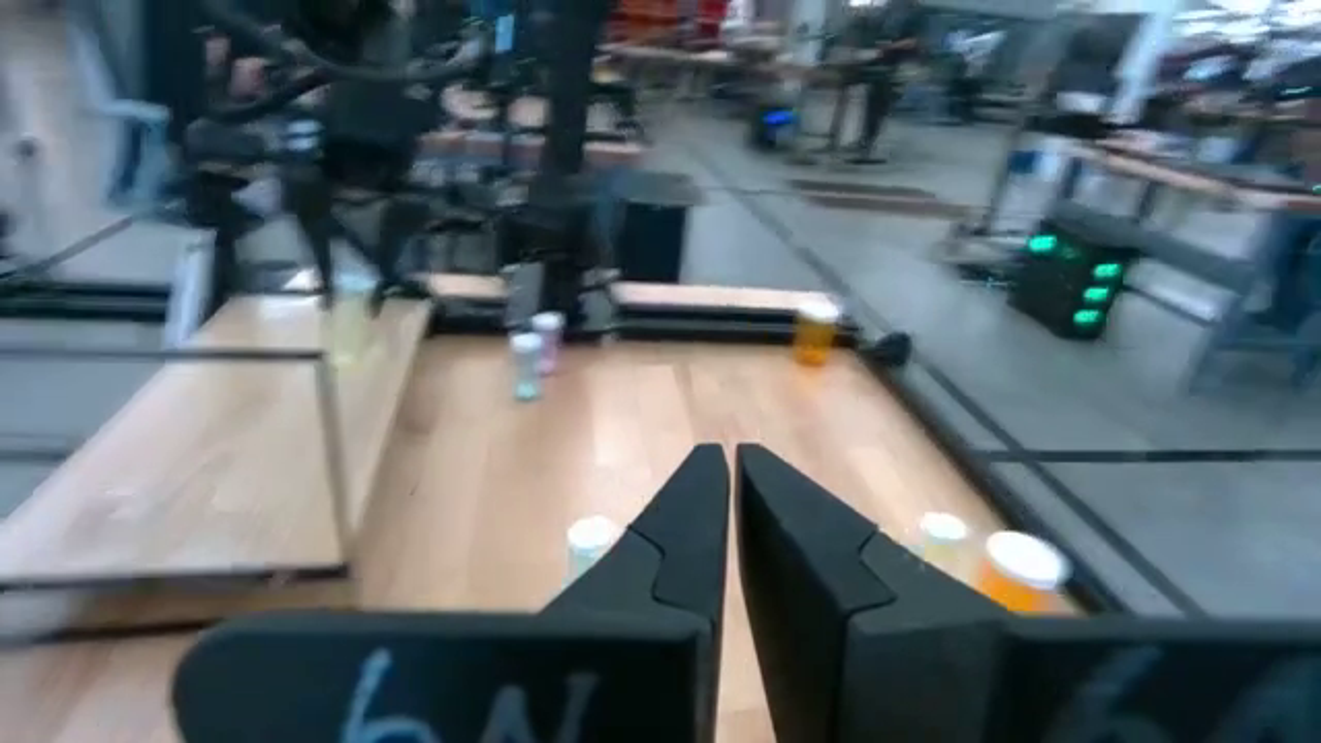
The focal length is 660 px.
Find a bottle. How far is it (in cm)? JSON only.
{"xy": [525, 341], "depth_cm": 64.5}
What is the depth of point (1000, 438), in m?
2.58
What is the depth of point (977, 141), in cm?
564.2
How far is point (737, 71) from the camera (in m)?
5.83
